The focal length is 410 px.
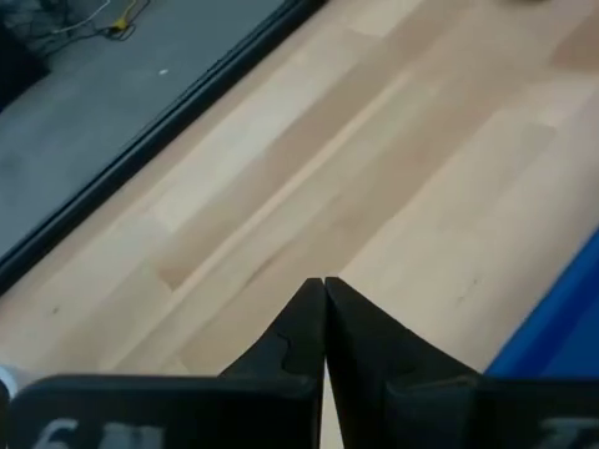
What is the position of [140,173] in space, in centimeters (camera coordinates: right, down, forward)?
(-16.8, -5.3, 41.9)

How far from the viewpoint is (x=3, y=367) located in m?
0.257

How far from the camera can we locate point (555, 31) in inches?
14.34

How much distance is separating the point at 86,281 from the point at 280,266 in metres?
0.190

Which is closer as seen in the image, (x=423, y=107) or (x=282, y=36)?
(x=423, y=107)

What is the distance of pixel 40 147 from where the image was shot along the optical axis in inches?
86.30

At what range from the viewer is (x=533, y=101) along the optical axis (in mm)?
334

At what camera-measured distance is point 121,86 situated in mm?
2290

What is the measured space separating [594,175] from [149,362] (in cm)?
35.2

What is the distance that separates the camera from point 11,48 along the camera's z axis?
2.434 m

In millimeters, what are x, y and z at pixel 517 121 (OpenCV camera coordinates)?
(173, -82, 328)

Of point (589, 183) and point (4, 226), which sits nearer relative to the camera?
point (589, 183)

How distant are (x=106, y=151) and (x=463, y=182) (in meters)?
2.055

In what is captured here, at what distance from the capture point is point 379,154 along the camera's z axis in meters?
0.349

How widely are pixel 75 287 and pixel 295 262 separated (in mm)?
213

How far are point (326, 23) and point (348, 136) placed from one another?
0.182 metres

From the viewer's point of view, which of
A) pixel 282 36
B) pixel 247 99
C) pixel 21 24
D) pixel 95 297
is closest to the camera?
pixel 95 297

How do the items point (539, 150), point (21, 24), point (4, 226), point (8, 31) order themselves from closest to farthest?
point (539, 150) < point (4, 226) < point (8, 31) < point (21, 24)

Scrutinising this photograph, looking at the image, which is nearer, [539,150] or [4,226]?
[539,150]

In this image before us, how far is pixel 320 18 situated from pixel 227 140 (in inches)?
7.66

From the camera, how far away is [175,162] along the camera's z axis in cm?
41.3

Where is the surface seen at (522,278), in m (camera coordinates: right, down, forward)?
(0.144, 0.035, 0.266)

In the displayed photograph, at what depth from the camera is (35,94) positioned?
2519 mm
